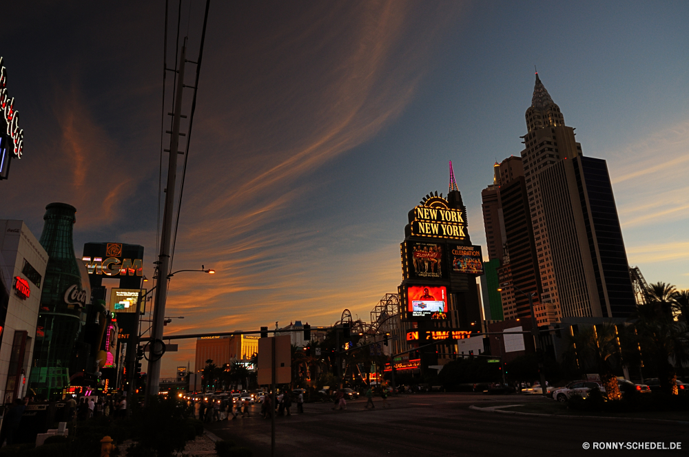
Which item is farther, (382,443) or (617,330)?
(617,330)

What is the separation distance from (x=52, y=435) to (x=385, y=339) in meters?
36.6

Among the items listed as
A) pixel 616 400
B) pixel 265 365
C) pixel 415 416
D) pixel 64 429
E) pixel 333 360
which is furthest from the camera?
pixel 333 360

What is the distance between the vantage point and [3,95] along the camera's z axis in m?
34.2

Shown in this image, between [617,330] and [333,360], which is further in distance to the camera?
[333,360]

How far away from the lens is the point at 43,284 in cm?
5791

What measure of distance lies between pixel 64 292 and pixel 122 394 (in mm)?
16820

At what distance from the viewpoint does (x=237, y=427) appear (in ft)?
87.7

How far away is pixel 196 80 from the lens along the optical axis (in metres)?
12.4

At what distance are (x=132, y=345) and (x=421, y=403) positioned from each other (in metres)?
25.1

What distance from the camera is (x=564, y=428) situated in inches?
704

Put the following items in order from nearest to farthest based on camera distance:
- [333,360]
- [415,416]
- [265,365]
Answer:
[265,365]
[415,416]
[333,360]

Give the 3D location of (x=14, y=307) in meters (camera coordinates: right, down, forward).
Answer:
(-30.94, 7.47, 42.66)

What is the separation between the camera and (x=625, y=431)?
52.0 ft

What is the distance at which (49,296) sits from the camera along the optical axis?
62.8 metres

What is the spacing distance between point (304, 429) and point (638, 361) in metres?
21.2

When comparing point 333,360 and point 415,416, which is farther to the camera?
point 333,360

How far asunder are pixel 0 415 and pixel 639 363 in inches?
1316

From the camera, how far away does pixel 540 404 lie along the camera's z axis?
98.8 ft

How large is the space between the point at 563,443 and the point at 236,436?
14.0 metres

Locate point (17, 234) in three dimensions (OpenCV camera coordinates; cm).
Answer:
(-3113, 56, 4328)

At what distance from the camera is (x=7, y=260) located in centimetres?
4169

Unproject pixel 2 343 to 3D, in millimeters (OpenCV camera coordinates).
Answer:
(-29943, 10102, 39781)
